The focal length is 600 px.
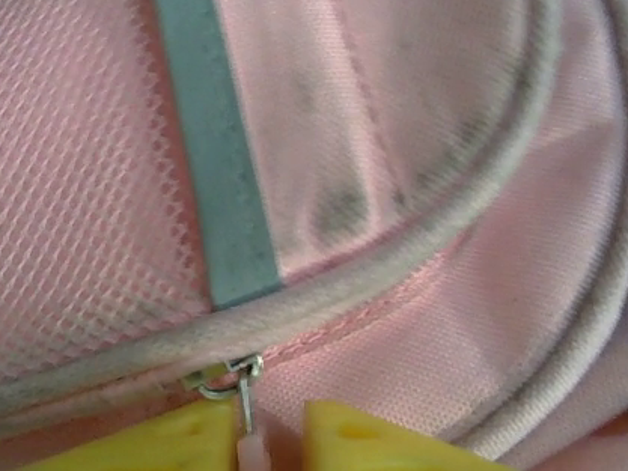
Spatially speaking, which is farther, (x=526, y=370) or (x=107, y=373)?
(x=526, y=370)

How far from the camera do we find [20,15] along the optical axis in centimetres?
9.3

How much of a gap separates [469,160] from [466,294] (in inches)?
0.94

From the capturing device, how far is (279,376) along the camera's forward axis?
9.0 cm

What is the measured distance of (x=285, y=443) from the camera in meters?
0.088

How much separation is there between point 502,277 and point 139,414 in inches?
2.52

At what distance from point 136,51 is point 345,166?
0.039 m

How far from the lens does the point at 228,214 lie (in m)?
0.082

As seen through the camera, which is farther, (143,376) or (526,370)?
(526,370)

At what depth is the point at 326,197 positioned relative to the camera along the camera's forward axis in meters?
0.086

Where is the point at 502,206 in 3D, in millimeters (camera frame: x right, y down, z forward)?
(33, -5, 108)

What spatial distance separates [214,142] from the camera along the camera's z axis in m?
0.088

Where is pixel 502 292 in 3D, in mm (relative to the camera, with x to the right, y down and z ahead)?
(32, 10, 104)

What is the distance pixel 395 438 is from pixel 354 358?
0.059 ft

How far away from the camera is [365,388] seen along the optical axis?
0.094m

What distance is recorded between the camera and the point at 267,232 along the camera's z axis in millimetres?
82

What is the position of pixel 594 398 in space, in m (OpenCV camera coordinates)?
(0.049, 0.028, 0.109)

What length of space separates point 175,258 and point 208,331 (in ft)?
0.036

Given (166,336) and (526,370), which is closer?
(166,336)

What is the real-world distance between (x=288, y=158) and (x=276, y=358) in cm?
3.2

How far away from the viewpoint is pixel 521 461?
10.6cm
